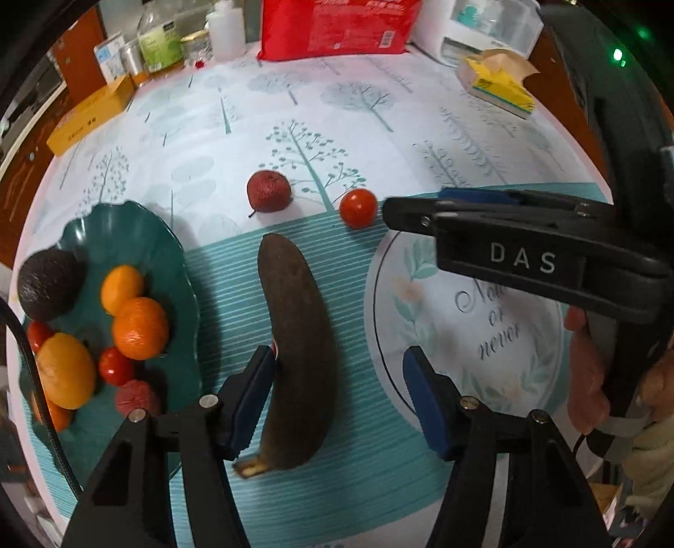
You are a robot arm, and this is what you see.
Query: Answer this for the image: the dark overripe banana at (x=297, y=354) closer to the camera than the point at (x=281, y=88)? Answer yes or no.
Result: yes
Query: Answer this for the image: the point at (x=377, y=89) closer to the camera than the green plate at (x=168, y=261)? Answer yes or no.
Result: no
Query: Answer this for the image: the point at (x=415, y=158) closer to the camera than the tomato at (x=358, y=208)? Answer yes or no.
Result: no
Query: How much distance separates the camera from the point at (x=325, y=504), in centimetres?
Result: 11.9 centimetres
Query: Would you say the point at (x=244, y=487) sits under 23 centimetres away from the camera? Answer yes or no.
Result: yes
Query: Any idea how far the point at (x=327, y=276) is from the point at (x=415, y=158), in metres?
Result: 0.150 metres
